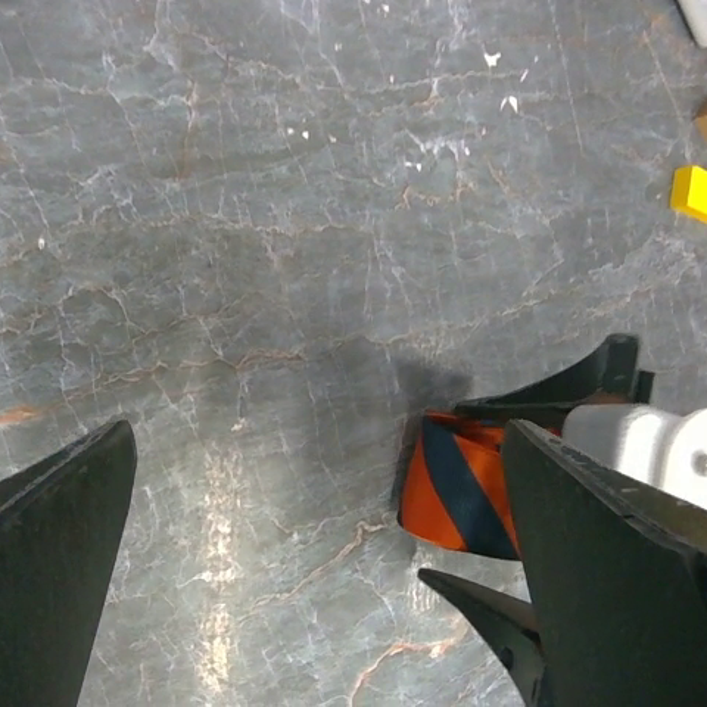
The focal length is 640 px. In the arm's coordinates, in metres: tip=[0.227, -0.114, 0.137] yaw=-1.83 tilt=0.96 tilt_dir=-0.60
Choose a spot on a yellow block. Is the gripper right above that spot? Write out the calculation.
Yellow block: pixel (703, 192)
Where the gripper would land: (187, 401)
Gap right in the picture ≈ 0.313 m
Gap up in the picture ≈ 0.116 m
Picture right, in the arm's axes = (cos(yaw), sin(yaw)) = (cos(-1.83), sin(-1.83)) = (-0.256, -0.967)
Picture up, in the arm's axes = (-sin(yaw), cos(yaw)) = (0.967, -0.256)
Move = gap right × picture right + gap up × picture up = 0.313 × (-0.256, -0.967) + 0.116 × (0.967, -0.256) = (0.032, -0.332) m
New position = tip + move = (0.227, -0.114) + (0.032, -0.332) = (0.259, -0.446) m
Distance to move = √(0.032² + (-0.332)²) = 0.334 m
Lined up (within 0.02 m)? 0.334 ≥ 0.02, so no
